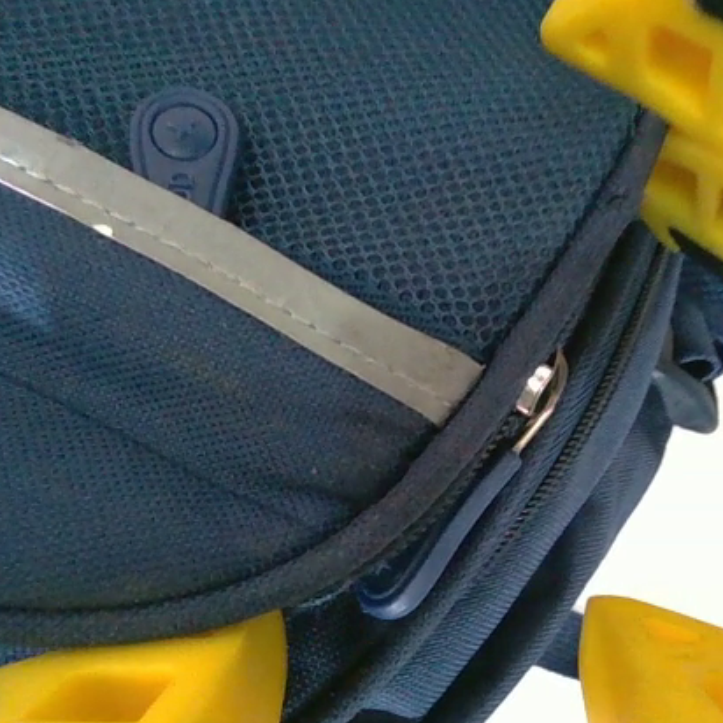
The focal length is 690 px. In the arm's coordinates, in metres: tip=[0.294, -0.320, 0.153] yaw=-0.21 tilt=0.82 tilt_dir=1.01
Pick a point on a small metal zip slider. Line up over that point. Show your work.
Small metal zip slider: at (392, 590)
Going straight down, the gripper lands at: (434, 630)
Error right in the picture ≈ -0.008 m
Error up in the picture ≈ 0.005 m
Picture right, in the arm's axes = (cos(yaw), sin(yaw)) = (cos(-0.21), sin(-0.21)) = (0.978, -0.208)
Picture up, in the arm's axes = (-sin(yaw), cos(yaw)) = (0.208, 0.978)
Move = error right × picture right + error up × picture up = -0.008 × (0.978, -0.208) + 0.005 × (0.208, 0.978) = (-0.007, 0.007) m
New position = tip + move = (0.294, -0.320) + (-0.007, 0.007) = (0.287, -0.313) m
Length of the move = √((-0.007)² + 0.007²) = 0.010 m
Already lined up (within 0.02 m)? 0.010 < 0.02, so yes
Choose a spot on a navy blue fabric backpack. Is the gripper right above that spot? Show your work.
Navy blue fabric backpack: at (276, 304)
Going straight down, the gripper lands at: (434, 630)
Error right in the picture ≈ -0.027 m
Error up in the picture ≈ 0.038 m
Picture right, in the arm's axes = (cos(yaw), sin(yaw)) = (cos(-0.21), sin(-0.21)) = (0.978, -0.208)
Picture up, in the arm's axes = (-sin(yaw), cos(yaw)) = (0.208, 0.978)
Move = error right × picture right + error up × picture up = -0.027 × (0.978, -0.208) + 0.038 × (0.208, 0.978) = (-0.019, 0.043) m
New position = tip + move = (0.294, -0.320) + (-0.019, 0.043) = (0.275, -0.277) m
Length of the move = √((-0.019)² + 0.043²) = 0.047 m
Lined up (within 0.02 m)? 0.047 ≥ 0.02, so no
